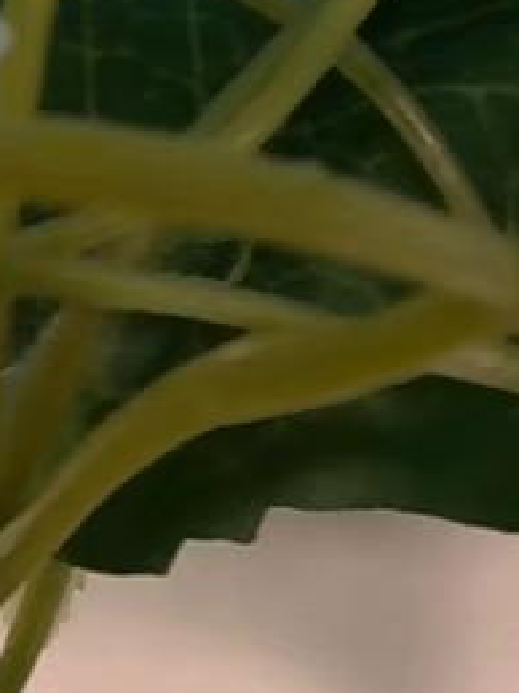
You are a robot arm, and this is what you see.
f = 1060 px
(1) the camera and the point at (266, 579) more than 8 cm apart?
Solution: yes
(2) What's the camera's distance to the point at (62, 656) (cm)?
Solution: 11.4 cm
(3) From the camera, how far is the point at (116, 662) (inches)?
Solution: 4.5 in
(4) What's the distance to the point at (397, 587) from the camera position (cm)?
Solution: 11.1 cm
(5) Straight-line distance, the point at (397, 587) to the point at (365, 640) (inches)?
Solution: 0.3 in
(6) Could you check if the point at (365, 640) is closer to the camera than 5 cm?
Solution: no
